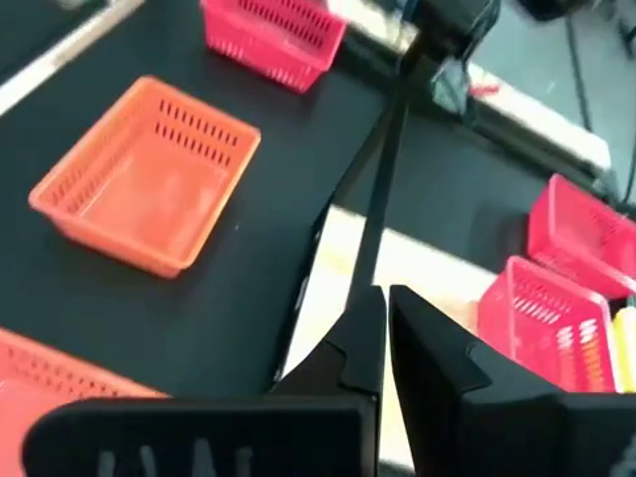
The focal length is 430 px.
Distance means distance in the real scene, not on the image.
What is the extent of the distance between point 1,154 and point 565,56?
387.4cm

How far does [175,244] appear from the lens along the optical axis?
0.382 meters

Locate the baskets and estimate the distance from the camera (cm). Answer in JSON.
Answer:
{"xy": [145, 172], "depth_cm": 40.8}

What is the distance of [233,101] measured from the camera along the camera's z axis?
1.638 feet

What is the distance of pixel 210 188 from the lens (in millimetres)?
423

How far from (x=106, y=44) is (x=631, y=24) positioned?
541.7 centimetres

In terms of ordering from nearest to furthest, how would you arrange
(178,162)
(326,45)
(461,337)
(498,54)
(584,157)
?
(461,337), (178,162), (326,45), (584,157), (498,54)

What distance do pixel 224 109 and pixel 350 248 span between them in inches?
8.89

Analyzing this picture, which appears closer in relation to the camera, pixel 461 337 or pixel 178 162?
pixel 461 337

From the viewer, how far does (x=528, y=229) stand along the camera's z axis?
566mm

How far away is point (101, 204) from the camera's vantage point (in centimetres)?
37.7

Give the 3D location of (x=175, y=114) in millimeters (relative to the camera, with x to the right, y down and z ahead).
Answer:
(-131, -115, 410)

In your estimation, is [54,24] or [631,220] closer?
[54,24]

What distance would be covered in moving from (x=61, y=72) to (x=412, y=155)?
39.9 centimetres

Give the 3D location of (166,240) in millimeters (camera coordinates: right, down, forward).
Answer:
(-129, 2, 380)

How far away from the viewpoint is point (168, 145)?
16.95 inches

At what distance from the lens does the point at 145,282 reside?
0.356 meters

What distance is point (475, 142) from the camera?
2.065 ft
